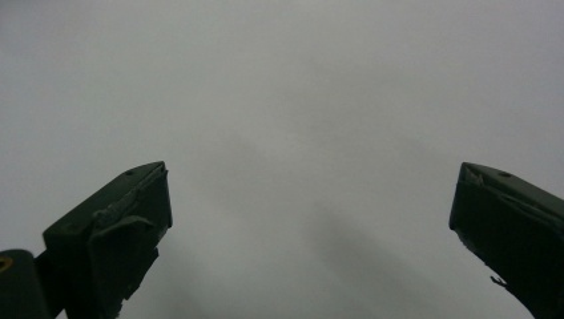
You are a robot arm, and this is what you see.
The spot at <546, 137> is at a depth of 162 mm.
Between the spot at <299, 122> and the spot at <322, 238>, the object deeper in the scene is the spot at <299, 122>.
The spot at <430, 295> lies at a distance from the spot at <299, 122> of about 114 mm.
Measured point to point, the spot at <141, 306> and the spot at <43, 120> are 149 mm apart.
The Euclidean distance from the spot at <322, 238> to the spot at <260, 230> measures 34 mm.
Seen from the camera, the spot at <43, 120> lies at a depth of 199 mm.
Measured from the camera, the spot at <141, 306> is 146 mm away.
From the look of it, the spot at <430, 295> is 137 mm from the camera.
